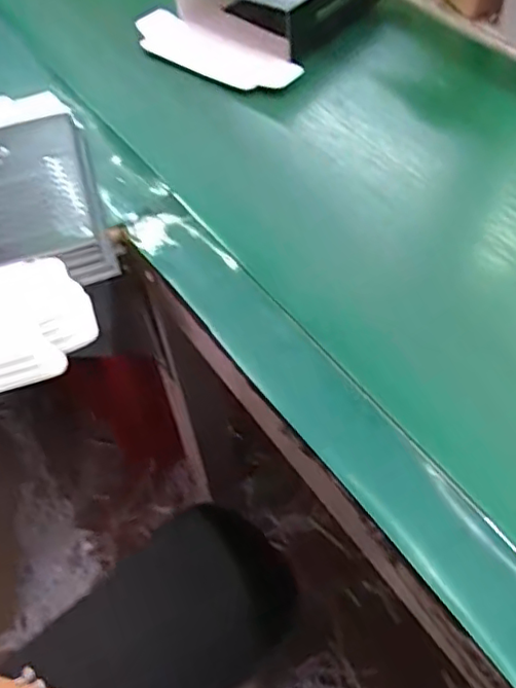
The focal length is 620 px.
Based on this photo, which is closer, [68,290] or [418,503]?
[418,503]

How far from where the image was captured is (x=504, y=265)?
811mm

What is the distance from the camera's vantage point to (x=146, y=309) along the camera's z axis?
1.872ft

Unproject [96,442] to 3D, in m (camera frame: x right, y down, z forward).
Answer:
(-0.318, 0.194, 1.242)

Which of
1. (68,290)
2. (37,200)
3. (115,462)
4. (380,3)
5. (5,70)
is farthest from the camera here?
(115,462)

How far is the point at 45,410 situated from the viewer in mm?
1277

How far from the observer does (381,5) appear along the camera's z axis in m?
0.701

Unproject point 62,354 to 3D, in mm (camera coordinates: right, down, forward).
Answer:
(-136, 7, 441)

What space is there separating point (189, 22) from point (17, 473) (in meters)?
0.871

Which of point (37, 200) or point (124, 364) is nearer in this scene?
point (37, 200)

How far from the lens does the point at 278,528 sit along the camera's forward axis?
112.8 centimetres

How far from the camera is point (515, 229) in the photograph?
0.788 metres

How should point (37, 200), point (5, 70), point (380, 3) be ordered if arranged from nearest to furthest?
1. point (37, 200)
2. point (380, 3)
3. point (5, 70)

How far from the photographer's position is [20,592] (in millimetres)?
1124

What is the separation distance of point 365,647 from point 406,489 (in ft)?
2.648

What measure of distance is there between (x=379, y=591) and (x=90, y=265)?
0.831 m

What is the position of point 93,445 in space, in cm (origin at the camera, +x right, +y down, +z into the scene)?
(-32.3, 20.0, 123.8)

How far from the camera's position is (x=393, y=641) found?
102.2cm

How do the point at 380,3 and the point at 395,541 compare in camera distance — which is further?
the point at 380,3

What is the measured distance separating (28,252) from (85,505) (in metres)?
0.839

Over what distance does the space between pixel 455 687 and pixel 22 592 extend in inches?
29.72

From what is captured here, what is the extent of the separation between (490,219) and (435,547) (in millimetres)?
572

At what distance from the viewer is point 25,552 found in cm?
114.1
